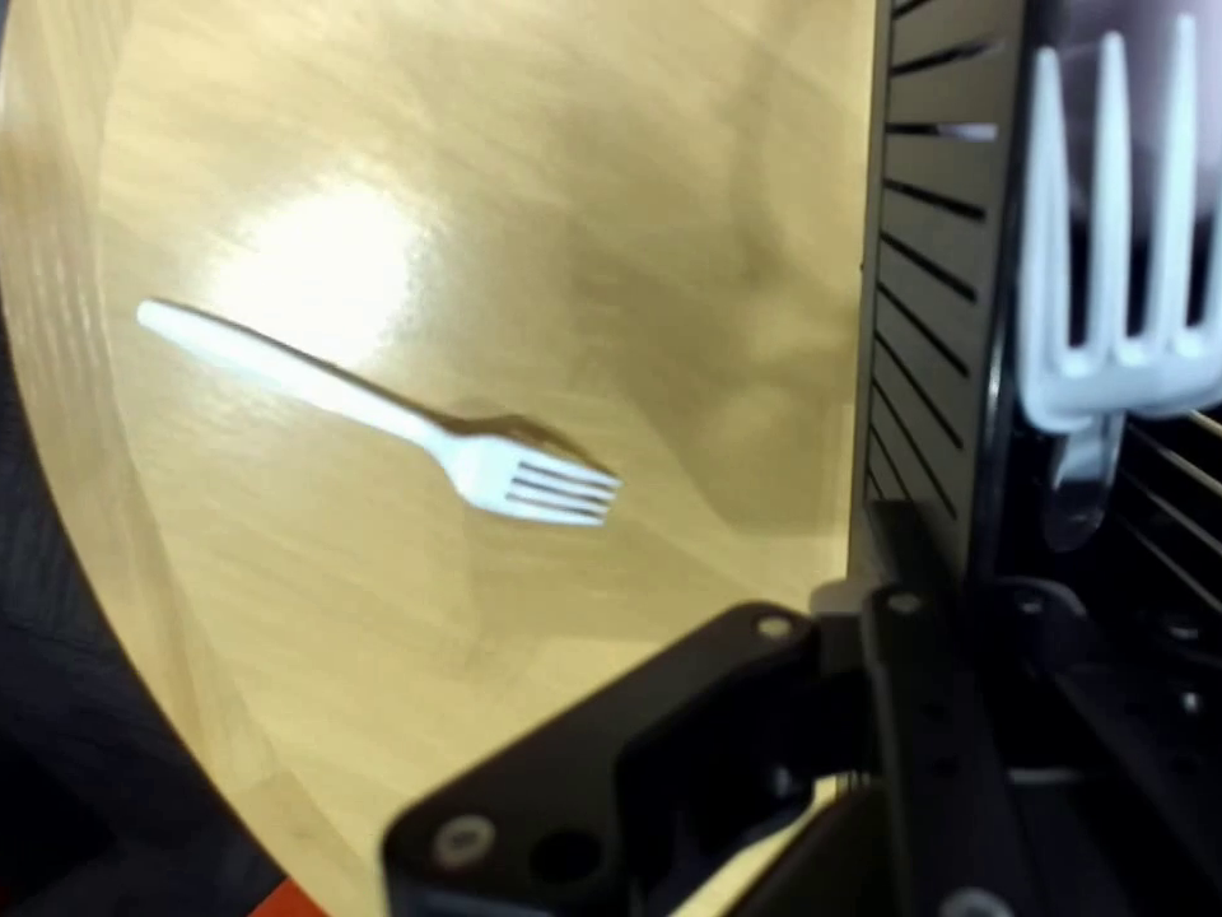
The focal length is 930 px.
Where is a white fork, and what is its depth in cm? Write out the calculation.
Pixel: (517, 482)
Endpoints: (163, 337), (604, 516)
Apparent size = √((604 - 163)² + (516 - 337)²) = 476 px
Real size ≈ 15.1 cm
Distance = focal length × real size / apparent size = 930 × 15.1 / 476 = 29.5 cm
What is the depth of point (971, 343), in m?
0.128
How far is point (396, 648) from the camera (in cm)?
34.3
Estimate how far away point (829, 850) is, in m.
0.087
